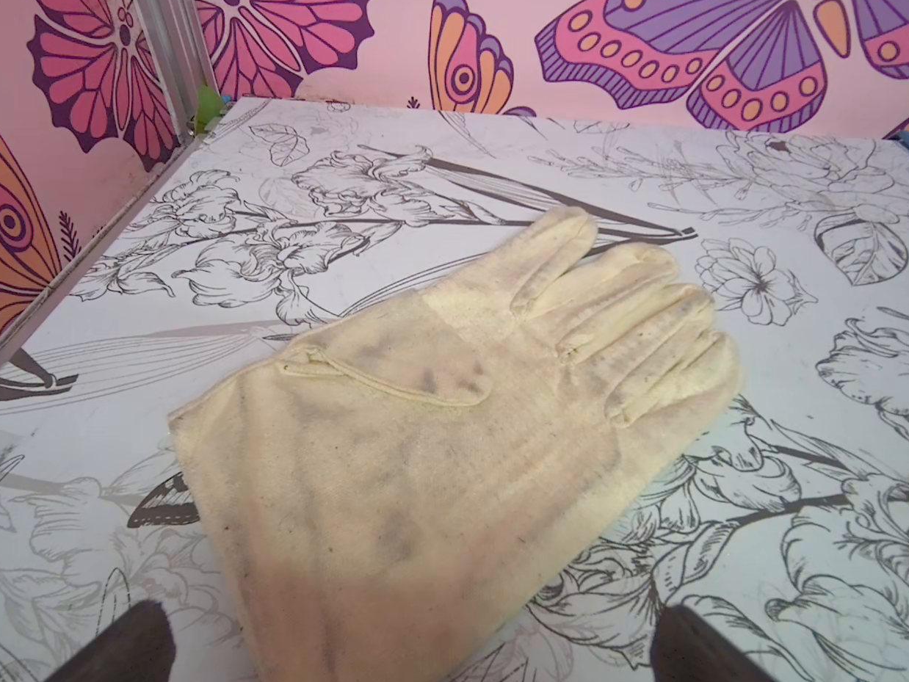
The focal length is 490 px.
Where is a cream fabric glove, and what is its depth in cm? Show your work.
Position in the image: (404, 468)
Edges: (236, 600), (711, 319)
Span in pixels = √((711 − 236)² + (600 − 319)²) = 552 px
Real span ≈ 21.9 cm
Distance from the camera = focal length × real span / span in pixels = 490 × 21.9 / 552 = 19.4 cm
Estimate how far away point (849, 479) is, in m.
0.188
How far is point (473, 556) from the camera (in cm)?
16.6
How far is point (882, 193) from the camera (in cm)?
31.2
